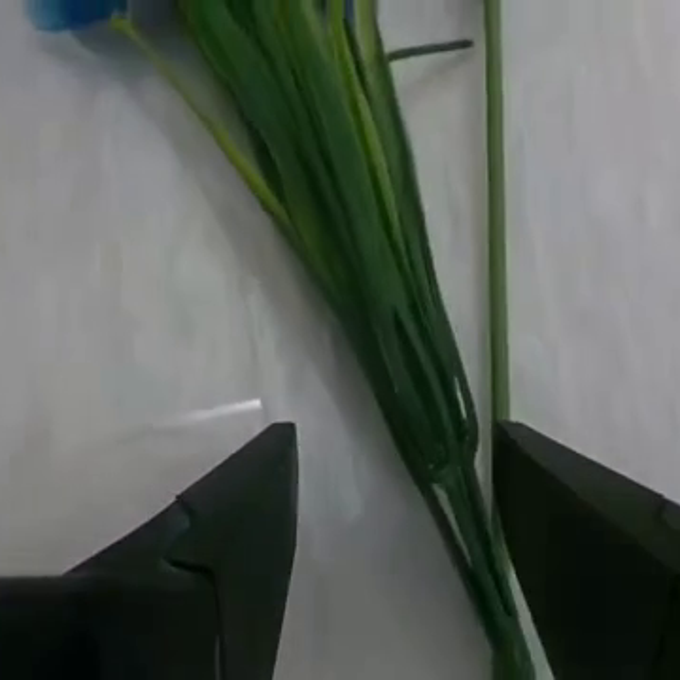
Q: How does the arm need to move the fingertips, in the gripper frame, to reach the green stems seen at (382, 227) (m)? Return JSON. Count right and up and forward as positive.
A: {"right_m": -0.001, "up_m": 0.034, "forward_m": 0.031}
